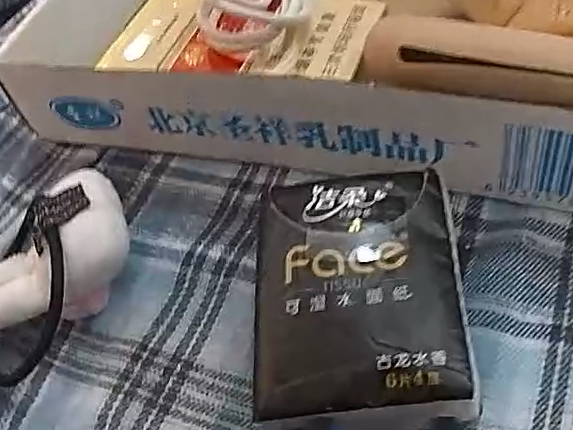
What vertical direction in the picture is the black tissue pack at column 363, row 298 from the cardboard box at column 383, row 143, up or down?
down
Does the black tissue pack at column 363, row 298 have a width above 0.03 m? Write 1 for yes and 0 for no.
1
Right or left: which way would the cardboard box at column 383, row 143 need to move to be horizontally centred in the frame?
left
